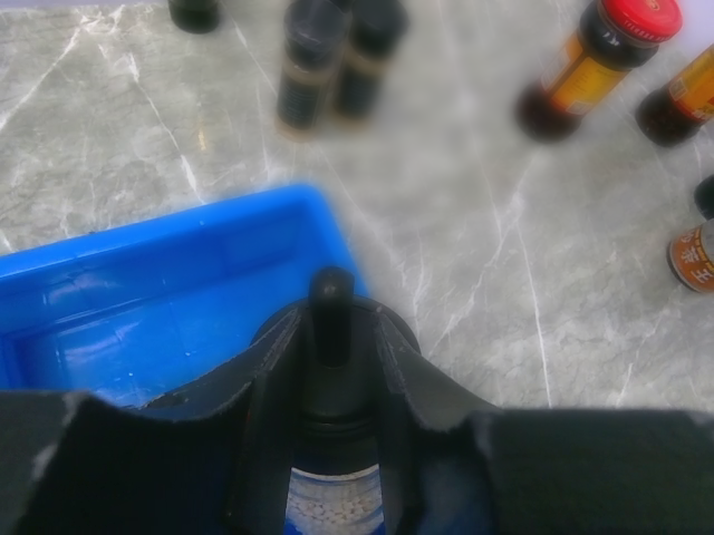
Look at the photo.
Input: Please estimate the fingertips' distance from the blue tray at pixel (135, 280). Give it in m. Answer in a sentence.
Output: The blue tray at pixel (135, 280) sits 0.160 metres from the gripper's fingertips.
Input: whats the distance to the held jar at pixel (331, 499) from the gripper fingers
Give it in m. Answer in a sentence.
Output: The gap from the gripper tips to the held jar at pixel (331, 499) is around 0.065 metres.
